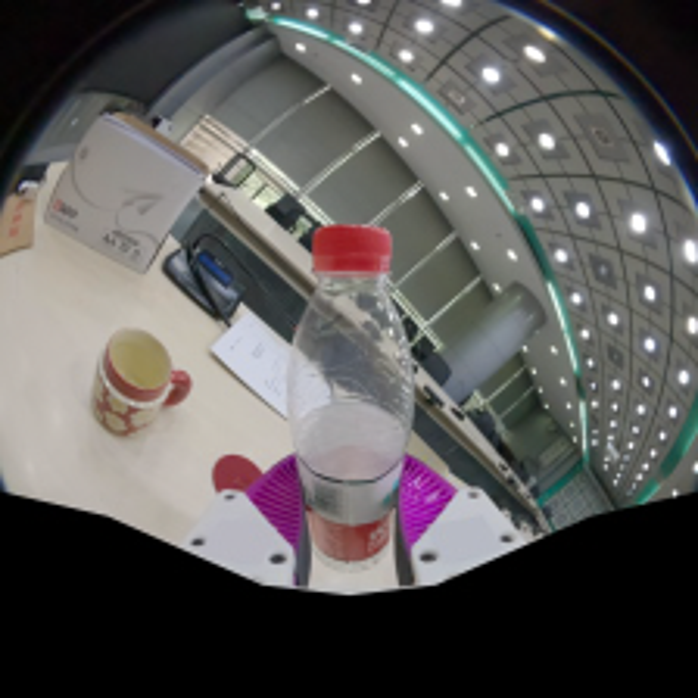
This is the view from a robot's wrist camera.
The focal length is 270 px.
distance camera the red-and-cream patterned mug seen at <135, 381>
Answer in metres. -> Close to 0.185 metres.
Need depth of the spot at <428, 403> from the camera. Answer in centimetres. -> Estimated at 212.0 centimetres.
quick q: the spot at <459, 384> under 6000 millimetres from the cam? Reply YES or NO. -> YES
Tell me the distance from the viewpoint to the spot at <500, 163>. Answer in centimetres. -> It's roughly 212.7 centimetres from the lens.
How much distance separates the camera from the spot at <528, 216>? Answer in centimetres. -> Around 249.9 centimetres.
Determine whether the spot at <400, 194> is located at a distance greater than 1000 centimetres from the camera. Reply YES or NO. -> NO
